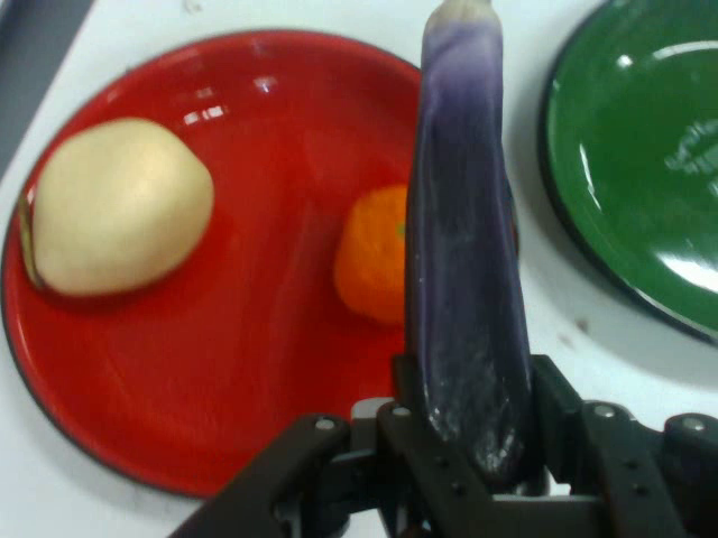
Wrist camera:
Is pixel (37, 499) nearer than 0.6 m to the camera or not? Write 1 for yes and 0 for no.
1
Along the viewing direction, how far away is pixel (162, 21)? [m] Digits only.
0.401
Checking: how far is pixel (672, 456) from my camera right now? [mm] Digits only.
139
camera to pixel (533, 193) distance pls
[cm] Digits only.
35.6
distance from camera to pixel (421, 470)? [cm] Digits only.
11.0
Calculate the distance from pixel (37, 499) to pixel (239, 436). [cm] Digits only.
9.7
